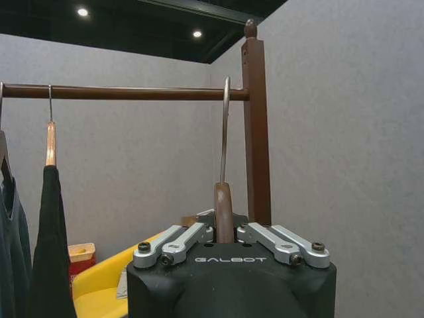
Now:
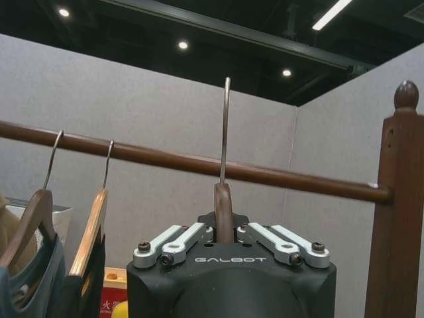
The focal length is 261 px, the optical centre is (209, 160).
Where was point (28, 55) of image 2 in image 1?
out of view
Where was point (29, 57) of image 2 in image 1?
out of view
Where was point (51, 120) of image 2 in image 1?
out of view
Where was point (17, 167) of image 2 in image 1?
out of view
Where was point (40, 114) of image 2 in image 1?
out of view
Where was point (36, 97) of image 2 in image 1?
out of view
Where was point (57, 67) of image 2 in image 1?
out of view
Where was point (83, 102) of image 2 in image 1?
out of view
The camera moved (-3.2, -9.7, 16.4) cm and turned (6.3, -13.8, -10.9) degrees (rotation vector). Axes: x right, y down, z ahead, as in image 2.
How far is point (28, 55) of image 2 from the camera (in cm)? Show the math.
Same point in image 1: out of view, so can't triangulate
Depth by eye ≈ 89.5 cm
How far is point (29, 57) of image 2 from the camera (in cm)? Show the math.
Same point in image 1: out of view, so can't triangulate
Depth by eye ≈ 89.4 cm
